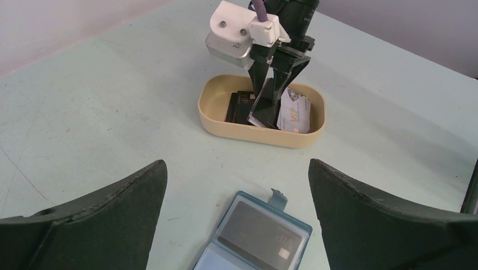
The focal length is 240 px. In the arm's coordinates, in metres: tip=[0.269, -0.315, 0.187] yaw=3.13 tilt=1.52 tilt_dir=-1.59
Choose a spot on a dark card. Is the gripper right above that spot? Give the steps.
Dark card: pixel (254, 235)
Spot straight below the gripper: (234, 236)
Error right in the picture ≈ 0.024 m
Error up in the picture ≈ 0.000 m
Picture right, in the arm's axes = (cos(yaw), sin(yaw)) = (cos(3.13), sin(3.13)) = (-1.000, 0.012)
Picture up, in the arm's axes = (-sin(yaw), cos(yaw)) = (-0.012, -1.000)
Move = error right × picture right + error up × picture up = 0.024 × (-1.000, 0.012) + 0.000 × (-0.012, -1.000) = (-0.024, 0.000) m
New position = tip + move = (0.269, -0.315) + (-0.024, 0.000) = (0.245, -0.315) m
Length of the move = √((-0.024)² + 0.000²) = 0.024 m
Lined up (within 0.02 m)? 0.024 ≥ 0.02, so no
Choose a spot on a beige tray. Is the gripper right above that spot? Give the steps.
Beige tray: pixel (224, 84)
Spot straight below the gripper: (234, 236)
Error right in the picture ≈ -0.018 m
Error up in the picture ≈ 0.239 m
Picture right, in the arm's axes = (cos(yaw), sin(yaw)) = (cos(3.13), sin(3.13)) = (-1.000, 0.012)
Picture up, in the arm's axes = (-sin(yaw), cos(yaw)) = (-0.012, -1.000)
Move = error right × picture right + error up × picture up = -0.018 × (-1.000, 0.012) + 0.239 × (-0.012, -1.000) = (0.015, -0.239) m
New position = tip + move = (0.269, -0.315) + (0.015, -0.239) = (0.284, -0.554) m
Length of the move = √(0.015² + (-0.239)²) = 0.239 m
Lined up (within 0.02 m)? 0.239 ≥ 0.02, so no
